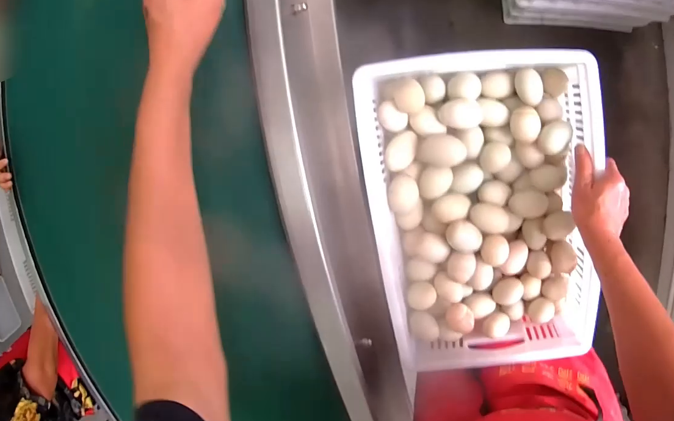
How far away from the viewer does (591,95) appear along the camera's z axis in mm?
389

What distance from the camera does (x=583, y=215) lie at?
399mm

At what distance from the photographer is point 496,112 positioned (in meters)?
0.470

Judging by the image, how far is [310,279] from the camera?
17.72 inches

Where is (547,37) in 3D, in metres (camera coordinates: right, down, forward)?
(0.633, -0.599, 0.995)

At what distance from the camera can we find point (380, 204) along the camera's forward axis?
529 millimetres

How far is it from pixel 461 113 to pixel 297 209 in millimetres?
257

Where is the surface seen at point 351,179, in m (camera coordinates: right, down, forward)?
(0.022, -0.050, 0.616)

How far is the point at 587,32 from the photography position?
0.955 meters

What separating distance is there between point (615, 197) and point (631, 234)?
1.117 meters

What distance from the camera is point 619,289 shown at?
1.100ft

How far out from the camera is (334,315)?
0.457m

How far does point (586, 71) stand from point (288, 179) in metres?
0.398

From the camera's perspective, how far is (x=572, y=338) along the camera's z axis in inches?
19.64

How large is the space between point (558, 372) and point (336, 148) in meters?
0.522

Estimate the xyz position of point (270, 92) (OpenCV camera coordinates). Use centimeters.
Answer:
(-7.8, -12.9, 39.6)
